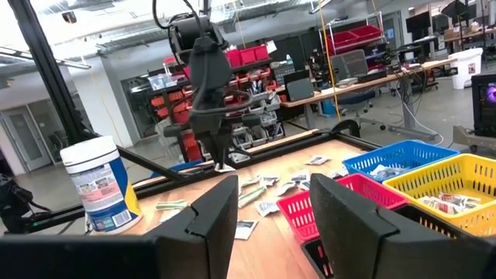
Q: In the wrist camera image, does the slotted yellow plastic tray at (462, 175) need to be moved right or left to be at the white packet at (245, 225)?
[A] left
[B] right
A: [A] left
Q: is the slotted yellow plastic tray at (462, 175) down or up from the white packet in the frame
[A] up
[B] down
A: [A] up
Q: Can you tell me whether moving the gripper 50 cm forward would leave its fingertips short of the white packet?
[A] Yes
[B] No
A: [B] No
